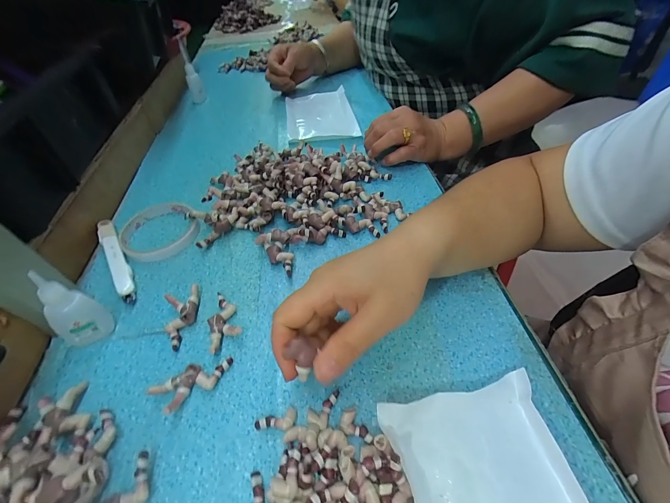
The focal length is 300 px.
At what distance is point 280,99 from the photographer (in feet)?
2.01

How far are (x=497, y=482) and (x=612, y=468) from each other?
0.246 feet

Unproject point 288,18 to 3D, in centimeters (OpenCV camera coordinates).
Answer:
(-19.0, -95.0, 123.6)

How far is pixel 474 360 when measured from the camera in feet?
0.79

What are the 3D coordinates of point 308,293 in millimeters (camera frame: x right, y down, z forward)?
(-17, 27, 195)

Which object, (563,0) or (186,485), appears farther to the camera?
(563,0)

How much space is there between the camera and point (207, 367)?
246 millimetres

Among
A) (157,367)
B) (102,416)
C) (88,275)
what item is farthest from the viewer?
(88,275)

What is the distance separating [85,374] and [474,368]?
312 millimetres

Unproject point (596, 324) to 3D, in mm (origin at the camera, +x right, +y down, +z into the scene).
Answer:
(231, 64, 267)

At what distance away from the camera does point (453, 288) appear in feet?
0.94

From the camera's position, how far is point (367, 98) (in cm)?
58.7

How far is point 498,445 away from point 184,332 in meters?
0.26

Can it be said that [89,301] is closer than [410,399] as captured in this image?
No

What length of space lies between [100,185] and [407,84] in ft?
1.62

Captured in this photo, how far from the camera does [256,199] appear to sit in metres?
0.36

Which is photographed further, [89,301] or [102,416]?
[89,301]

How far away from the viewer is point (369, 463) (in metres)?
0.19

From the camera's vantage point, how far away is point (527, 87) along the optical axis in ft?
1.27

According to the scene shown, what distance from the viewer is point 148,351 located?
258 millimetres

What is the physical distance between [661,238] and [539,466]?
175 millimetres

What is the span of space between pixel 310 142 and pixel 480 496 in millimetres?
459

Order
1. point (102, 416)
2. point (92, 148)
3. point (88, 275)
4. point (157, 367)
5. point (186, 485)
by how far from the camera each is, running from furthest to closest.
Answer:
point (92, 148), point (88, 275), point (157, 367), point (102, 416), point (186, 485)
